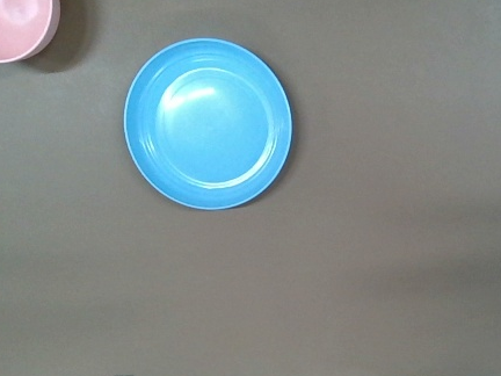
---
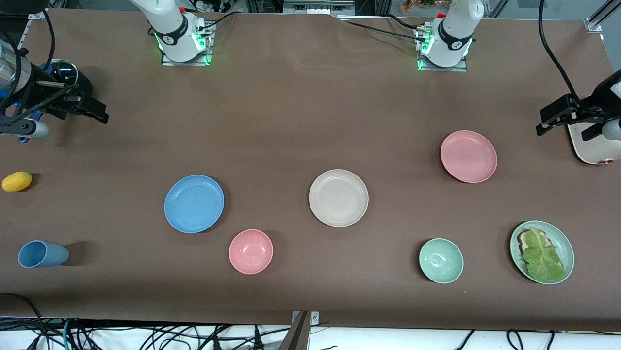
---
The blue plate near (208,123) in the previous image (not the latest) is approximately 20 cm in width.
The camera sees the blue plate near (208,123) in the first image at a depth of 55 cm.
